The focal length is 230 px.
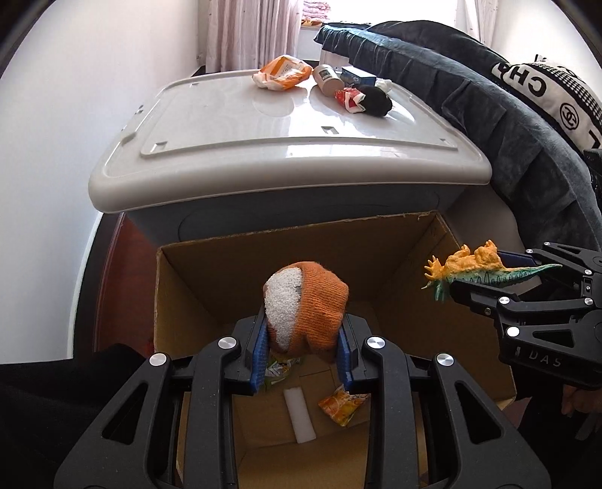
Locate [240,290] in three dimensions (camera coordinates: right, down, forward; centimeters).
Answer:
(-9.2, 6.7, 32.4)

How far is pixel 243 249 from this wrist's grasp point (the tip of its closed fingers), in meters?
0.136

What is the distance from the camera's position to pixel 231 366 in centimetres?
6.8

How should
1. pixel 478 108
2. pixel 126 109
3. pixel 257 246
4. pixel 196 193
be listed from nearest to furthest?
pixel 196 193
pixel 257 246
pixel 478 108
pixel 126 109

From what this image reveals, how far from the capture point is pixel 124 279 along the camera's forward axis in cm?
48.6

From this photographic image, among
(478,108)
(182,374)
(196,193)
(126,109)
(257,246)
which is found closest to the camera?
(182,374)

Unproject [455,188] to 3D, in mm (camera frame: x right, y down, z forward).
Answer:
(271, -100, 339)

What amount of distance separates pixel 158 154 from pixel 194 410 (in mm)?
274

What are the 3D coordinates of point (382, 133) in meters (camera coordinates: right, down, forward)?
(0.116, -0.163, 0.298)

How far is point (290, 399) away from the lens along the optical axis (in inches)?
14.43

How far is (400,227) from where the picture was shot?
11.13 inches

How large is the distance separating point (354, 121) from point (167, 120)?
0.958ft

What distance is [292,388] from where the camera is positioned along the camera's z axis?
1.249 feet

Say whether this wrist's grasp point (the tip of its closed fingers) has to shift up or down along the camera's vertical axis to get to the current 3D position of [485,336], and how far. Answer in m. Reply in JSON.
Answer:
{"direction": "down", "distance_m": 0.084}

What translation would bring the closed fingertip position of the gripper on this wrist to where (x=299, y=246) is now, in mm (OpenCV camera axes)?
(-4, -33, 135)

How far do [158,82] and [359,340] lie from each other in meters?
1.322

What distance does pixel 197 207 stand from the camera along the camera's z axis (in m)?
0.254

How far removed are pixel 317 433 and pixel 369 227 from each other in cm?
39.4

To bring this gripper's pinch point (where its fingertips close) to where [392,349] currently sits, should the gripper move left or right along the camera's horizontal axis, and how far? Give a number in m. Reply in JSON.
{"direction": "right", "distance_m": 0.032}

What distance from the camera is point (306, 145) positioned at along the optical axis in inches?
9.84

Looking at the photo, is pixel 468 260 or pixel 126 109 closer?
pixel 468 260

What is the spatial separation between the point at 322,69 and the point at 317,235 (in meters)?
0.361

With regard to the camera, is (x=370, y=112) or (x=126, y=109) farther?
(x=126, y=109)

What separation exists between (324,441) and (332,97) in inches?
25.92

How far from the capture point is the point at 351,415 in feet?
1.120

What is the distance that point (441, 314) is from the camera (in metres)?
0.307

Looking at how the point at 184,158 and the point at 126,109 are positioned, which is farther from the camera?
the point at 126,109
